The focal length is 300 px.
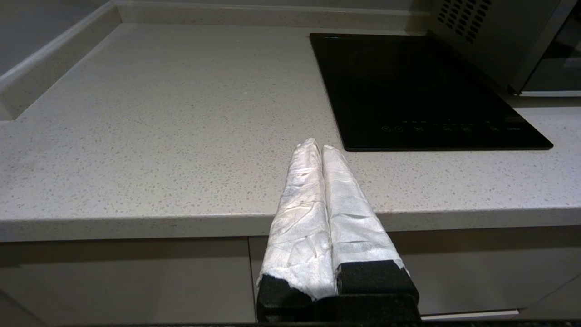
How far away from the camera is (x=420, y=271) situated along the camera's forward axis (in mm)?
403

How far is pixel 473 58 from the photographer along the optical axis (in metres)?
0.578

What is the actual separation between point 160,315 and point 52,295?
0.464ft

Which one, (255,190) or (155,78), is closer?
(255,190)

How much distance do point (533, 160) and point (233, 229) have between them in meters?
0.391

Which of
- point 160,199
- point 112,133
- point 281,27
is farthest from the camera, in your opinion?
point 281,27

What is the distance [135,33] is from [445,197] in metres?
0.694

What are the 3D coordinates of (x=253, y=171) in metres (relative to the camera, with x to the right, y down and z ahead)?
(-0.043, 0.003, 0.346)

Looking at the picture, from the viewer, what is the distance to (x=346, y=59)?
0.576m

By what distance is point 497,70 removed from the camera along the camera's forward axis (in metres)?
0.521

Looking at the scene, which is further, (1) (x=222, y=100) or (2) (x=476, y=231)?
(1) (x=222, y=100)

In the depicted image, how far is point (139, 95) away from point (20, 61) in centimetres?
17.0

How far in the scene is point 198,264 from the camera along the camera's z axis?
35.7 centimetres

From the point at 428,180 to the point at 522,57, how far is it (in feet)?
1.018

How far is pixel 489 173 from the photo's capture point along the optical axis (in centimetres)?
35.7

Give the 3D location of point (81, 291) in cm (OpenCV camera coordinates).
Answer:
(-27.6, 16.3, 38.7)

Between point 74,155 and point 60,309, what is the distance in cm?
23.2

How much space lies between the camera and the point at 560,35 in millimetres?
417

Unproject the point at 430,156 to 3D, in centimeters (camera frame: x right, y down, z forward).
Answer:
(18.1, -1.5, 37.6)

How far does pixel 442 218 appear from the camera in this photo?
320 mm

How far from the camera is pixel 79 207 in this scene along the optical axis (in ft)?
0.974

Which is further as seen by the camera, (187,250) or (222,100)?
(222,100)

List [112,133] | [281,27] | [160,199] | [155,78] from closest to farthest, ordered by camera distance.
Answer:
1. [160,199]
2. [112,133]
3. [155,78]
4. [281,27]
